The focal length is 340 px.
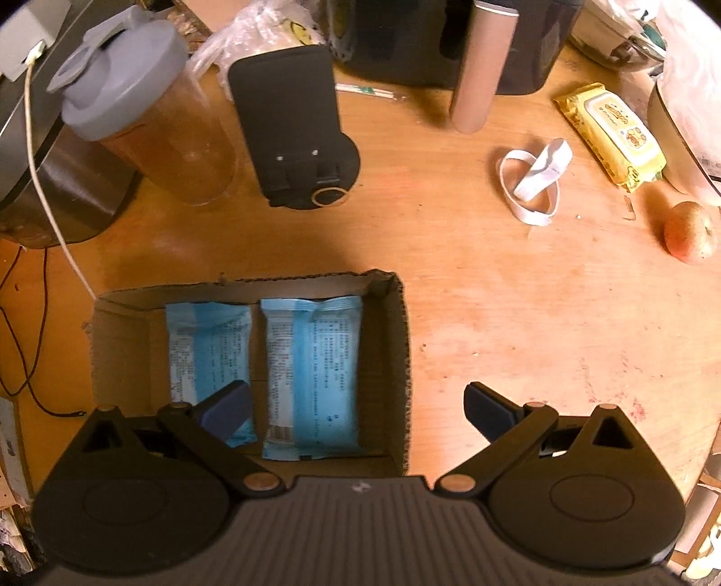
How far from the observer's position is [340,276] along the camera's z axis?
19.3cm

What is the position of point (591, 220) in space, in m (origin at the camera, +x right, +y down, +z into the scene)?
(0.236, -0.085, 0.272)

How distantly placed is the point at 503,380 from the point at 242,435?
21.4cm

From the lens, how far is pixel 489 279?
0.871ft

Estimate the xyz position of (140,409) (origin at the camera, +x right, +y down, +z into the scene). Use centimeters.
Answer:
(-18.9, 9.2, 23.5)

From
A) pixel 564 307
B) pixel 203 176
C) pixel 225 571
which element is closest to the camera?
pixel 225 571

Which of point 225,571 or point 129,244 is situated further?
point 129,244

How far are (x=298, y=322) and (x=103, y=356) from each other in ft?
0.523

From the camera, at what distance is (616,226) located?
0.887 feet

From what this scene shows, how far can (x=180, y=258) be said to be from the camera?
274mm

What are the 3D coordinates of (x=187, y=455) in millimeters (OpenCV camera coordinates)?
(-41, 36, 66)

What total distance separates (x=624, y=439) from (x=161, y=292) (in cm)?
25.8

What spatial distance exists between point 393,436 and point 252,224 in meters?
0.206

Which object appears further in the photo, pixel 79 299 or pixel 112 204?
pixel 79 299

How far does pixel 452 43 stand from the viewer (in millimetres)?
224

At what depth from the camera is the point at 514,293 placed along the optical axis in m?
0.263

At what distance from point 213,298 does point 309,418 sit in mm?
111

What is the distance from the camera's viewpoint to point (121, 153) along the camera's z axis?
0.540 ft

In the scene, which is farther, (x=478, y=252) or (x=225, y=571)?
(x=478, y=252)

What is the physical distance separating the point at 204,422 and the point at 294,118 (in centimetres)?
18.4

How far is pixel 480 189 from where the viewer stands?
277 millimetres

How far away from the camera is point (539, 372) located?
0.253 metres

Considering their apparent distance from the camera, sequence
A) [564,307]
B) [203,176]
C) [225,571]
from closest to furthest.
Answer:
[225,571], [203,176], [564,307]
